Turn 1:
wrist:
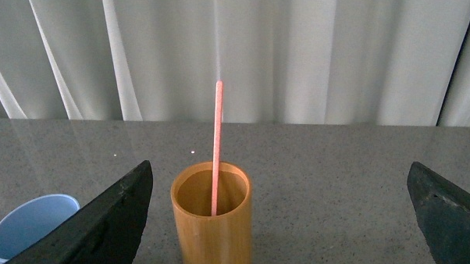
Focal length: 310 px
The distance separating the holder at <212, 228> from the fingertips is 21 centimeters.
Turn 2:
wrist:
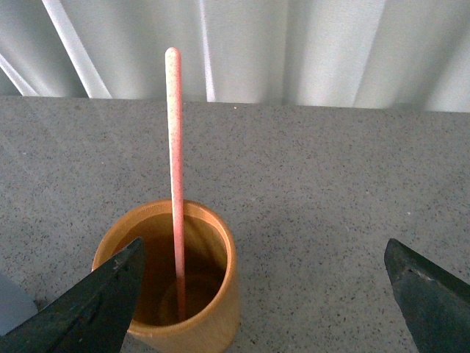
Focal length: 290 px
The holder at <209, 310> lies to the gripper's left.
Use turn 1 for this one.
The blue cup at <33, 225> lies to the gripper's left.
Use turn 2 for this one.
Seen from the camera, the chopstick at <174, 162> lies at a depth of 17 centimeters.
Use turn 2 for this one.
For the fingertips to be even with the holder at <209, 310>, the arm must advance 2 centimeters.
